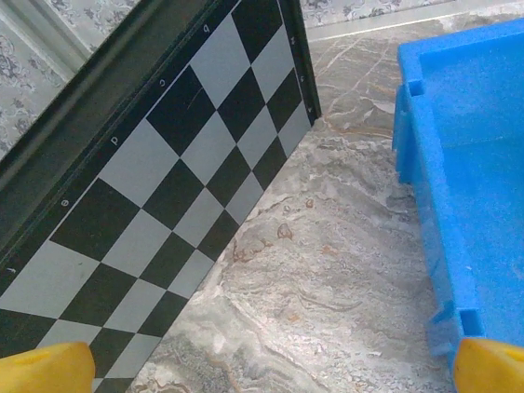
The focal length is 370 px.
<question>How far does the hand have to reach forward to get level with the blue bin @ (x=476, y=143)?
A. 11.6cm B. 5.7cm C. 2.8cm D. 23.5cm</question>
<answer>D</answer>
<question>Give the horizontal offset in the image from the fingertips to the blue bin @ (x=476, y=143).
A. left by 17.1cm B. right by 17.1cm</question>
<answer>B</answer>
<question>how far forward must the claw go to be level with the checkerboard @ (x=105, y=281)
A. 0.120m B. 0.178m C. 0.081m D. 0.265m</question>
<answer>A</answer>
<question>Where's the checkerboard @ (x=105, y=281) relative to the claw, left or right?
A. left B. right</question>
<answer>A</answer>
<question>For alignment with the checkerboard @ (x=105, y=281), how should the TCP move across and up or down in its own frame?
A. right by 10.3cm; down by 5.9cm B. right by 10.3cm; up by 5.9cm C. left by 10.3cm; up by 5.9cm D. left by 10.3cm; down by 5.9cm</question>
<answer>D</answer>
